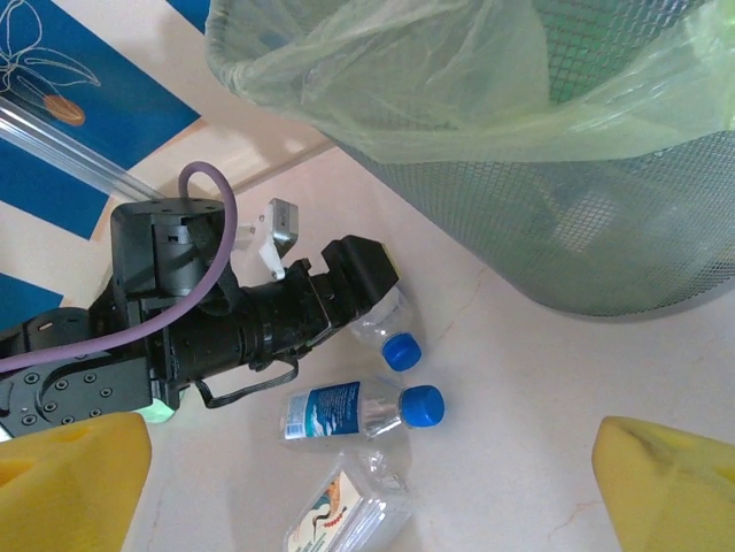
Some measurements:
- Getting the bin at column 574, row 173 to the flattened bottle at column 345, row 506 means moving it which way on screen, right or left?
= left
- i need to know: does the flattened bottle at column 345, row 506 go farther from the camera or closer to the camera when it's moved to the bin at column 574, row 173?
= closer
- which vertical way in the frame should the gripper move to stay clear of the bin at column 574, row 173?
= down
